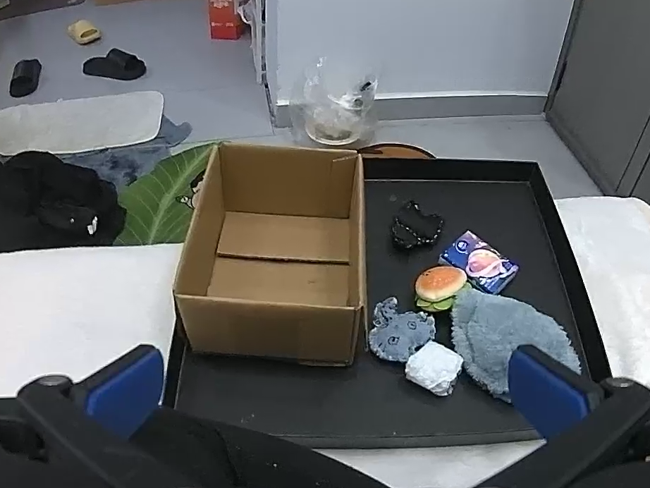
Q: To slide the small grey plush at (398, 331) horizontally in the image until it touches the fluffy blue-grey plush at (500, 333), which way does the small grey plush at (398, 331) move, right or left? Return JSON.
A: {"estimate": "right"}
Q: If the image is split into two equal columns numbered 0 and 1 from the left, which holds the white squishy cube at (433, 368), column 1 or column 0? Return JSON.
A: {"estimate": "column 1"}
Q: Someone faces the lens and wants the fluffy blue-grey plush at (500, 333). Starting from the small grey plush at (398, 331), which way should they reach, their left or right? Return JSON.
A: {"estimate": "left"}
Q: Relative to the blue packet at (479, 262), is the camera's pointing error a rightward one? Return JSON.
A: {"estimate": "no"}
